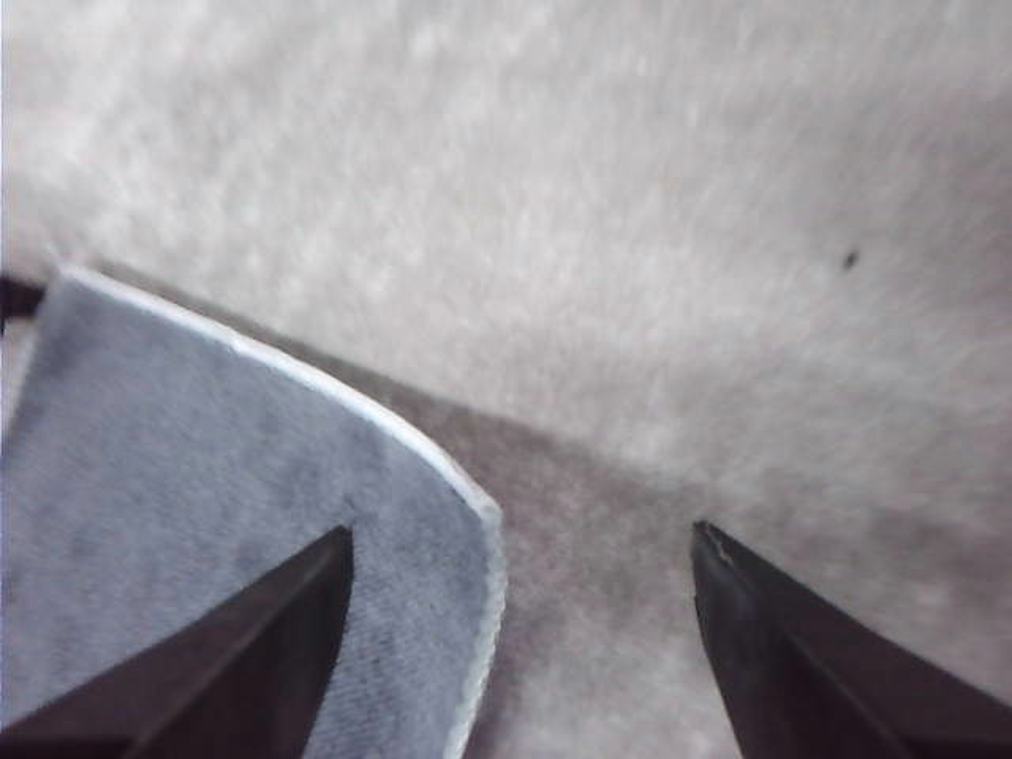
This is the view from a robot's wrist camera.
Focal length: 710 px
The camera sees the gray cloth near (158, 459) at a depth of 23 cm.
